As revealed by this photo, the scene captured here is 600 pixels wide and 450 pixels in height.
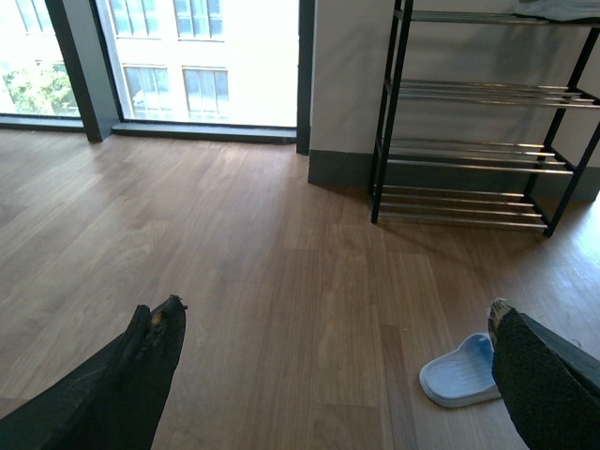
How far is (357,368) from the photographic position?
65.2 centimetres

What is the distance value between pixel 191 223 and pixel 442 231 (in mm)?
678

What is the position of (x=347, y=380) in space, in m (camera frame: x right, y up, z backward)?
(0.082, -0.255, -0.636)

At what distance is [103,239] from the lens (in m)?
0.958

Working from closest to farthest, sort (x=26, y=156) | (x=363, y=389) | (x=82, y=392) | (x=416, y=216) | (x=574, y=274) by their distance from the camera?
(x=82, y=392)
(x=363, y=389)
(x=574, y=274)
(x=416, y=216)
(x=26, y=156)

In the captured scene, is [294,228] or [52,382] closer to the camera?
[52,382]

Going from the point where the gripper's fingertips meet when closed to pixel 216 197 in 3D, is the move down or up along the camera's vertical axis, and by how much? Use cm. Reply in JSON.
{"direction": "up", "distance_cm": 12.3}

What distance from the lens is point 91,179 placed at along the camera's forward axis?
124.5 cm

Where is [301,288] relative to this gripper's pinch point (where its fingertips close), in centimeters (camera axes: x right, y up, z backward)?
(-0.4, -10.4, -71.0)

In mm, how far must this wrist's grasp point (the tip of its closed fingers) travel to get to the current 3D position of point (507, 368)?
45

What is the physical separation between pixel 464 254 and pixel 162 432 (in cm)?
74.8

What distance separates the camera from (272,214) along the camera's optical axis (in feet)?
3.513

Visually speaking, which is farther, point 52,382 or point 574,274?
point 574,274

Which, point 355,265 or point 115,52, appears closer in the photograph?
point 355,265

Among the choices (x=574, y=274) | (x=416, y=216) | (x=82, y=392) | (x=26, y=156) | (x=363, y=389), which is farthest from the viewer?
(x=26, y=156)

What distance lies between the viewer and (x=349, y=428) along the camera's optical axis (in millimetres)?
569

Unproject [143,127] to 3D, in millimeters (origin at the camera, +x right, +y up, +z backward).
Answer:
(-666, 444, -1598)

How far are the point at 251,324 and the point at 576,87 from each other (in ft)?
3.229

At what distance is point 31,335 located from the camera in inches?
27.66

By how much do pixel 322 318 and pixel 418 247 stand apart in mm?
343

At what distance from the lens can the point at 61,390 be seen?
2.51 inches

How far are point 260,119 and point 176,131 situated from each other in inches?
13.85

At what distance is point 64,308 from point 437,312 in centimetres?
75.8

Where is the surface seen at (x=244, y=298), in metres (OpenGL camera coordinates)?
(-0.116, -0.143, -0.788)

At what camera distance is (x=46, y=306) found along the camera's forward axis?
0.762 meters

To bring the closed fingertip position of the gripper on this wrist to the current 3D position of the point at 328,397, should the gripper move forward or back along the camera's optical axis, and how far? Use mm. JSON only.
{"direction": "forward", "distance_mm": 508}

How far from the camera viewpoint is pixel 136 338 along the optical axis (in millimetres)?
79
